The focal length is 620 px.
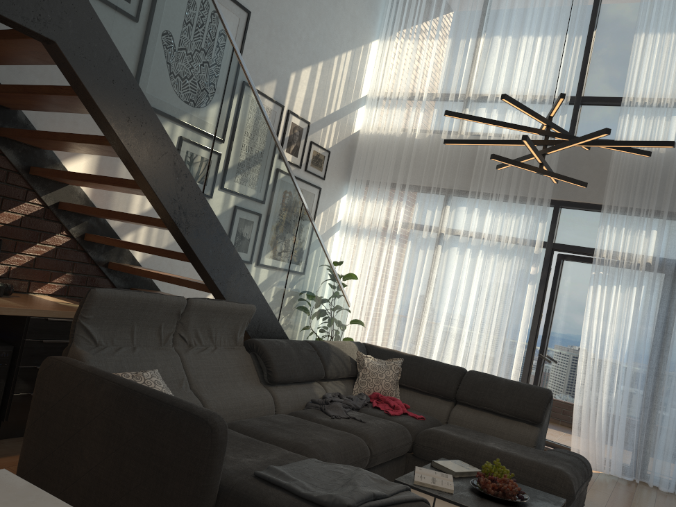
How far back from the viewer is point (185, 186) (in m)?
3.44

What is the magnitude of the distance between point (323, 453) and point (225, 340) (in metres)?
1.08

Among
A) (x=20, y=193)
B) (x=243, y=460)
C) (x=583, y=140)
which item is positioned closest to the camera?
(x=243, y=460)

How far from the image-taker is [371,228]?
7015mm

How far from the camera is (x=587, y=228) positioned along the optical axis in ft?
20.4

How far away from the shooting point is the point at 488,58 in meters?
6.79

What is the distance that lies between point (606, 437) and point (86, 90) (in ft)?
16.5

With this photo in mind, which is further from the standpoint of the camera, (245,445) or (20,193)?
(20,193)

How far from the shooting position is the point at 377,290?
6.87m

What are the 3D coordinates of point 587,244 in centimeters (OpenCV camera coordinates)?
(250, -9, 619)

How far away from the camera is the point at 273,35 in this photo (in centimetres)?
578

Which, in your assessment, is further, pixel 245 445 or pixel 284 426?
pixel 284 426

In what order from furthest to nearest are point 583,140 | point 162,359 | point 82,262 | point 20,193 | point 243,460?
1. point 82,262
2. point 20,193
3. point 162,359
4. point 583,140
5. point 243,460

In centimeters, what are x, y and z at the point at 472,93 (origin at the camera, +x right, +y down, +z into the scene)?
(147, -173, 671)

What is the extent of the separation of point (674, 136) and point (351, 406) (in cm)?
407

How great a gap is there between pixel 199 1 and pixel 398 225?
3910 millimetres

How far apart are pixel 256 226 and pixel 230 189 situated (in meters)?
0.38

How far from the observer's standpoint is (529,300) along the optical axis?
6.08 m

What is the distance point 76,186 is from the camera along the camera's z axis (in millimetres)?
4207

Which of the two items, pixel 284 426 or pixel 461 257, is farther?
pixel 461 257

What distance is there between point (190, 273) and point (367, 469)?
253 cm

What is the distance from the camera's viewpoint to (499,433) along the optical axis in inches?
172

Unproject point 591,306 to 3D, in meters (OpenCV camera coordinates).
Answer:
(2.36, 0.50, 5.73)
